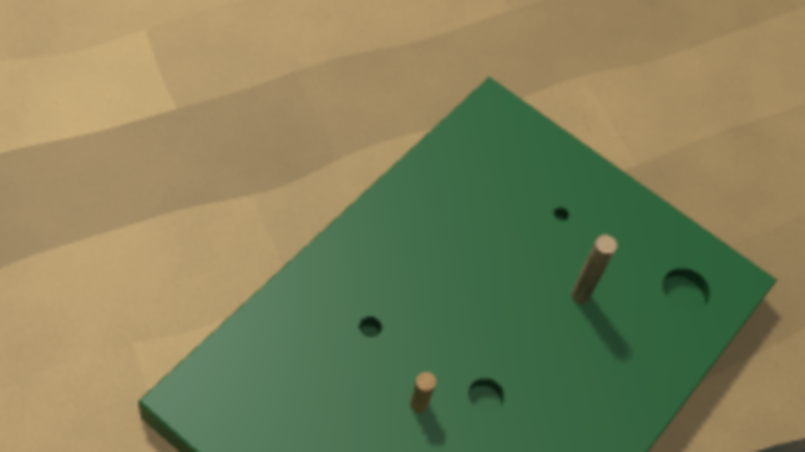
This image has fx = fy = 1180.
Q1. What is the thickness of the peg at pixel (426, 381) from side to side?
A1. 0.4 centimeters

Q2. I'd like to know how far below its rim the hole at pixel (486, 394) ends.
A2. 0.4 centimeters

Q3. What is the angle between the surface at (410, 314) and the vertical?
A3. 90°

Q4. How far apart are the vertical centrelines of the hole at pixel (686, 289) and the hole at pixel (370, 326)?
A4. 7.6 centimeters

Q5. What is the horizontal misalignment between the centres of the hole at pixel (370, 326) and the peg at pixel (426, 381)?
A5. 2.1 centimeters

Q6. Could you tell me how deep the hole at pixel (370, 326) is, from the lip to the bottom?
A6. 0.5 centimeters

